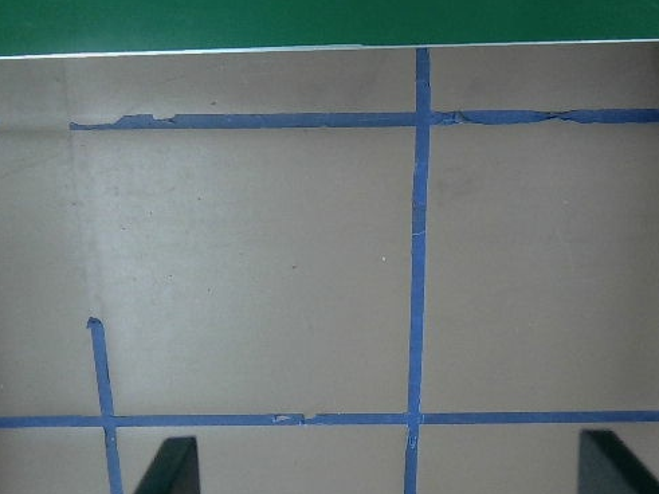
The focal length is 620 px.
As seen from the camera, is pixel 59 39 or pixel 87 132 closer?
pixel 59 39

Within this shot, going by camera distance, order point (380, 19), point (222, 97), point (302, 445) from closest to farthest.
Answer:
point (380, 19) → point (222, 97) → point (302, 445)

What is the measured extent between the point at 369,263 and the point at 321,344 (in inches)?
2.98

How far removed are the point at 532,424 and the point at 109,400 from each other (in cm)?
34.1

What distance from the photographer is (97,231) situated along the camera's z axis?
46.4cm

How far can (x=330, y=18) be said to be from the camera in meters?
0.348

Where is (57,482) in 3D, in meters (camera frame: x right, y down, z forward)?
(-0.227, 0.196, 0.530)

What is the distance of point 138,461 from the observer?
0.523 metres

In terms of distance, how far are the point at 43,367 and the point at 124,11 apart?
0.960 ft

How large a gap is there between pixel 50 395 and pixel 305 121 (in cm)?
29.9

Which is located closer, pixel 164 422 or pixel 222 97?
pixel 222 97

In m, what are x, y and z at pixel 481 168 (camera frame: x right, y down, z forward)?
(0.110, -0.057, 0.448)

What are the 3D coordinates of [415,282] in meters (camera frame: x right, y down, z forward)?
(0.065, 0.027, 0.474)

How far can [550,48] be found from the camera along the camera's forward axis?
422mm

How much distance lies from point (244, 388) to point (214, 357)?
0.036 m

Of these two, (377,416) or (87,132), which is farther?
(377,416)

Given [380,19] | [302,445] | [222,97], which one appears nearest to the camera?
[380,19]

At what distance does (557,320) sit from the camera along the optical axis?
0.482 m

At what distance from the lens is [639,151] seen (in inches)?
17.42

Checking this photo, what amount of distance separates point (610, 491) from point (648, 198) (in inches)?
14.89

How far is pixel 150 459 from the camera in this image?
52.2cm

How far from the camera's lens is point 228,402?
50.6cm

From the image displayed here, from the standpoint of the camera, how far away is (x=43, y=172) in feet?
1.479
